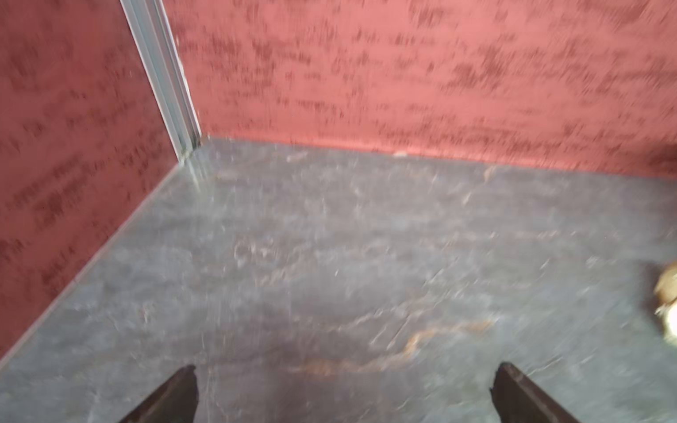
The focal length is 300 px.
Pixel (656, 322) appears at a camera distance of 25.8 centimeters.
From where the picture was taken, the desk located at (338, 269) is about 29.5 centimeters away.
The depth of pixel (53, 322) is 25.4 centimeters.
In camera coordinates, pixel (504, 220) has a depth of 34.8 centimeters.
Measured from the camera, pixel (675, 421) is 20.5 centimeters away.
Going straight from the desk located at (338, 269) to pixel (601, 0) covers 39.9 centimeters.
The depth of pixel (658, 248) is 32.0 centimeters.
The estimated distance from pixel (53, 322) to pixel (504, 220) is 44.9 centimeters.
